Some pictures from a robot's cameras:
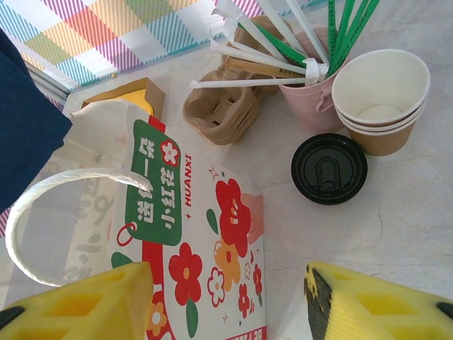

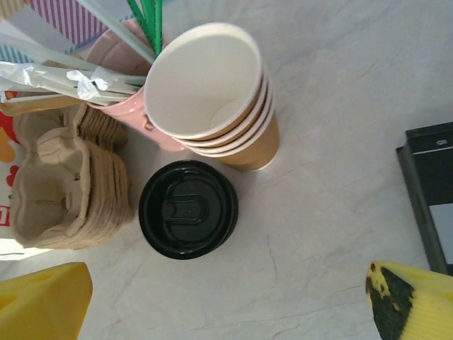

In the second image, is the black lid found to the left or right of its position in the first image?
left

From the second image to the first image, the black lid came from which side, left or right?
left

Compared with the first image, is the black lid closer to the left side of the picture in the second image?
yes

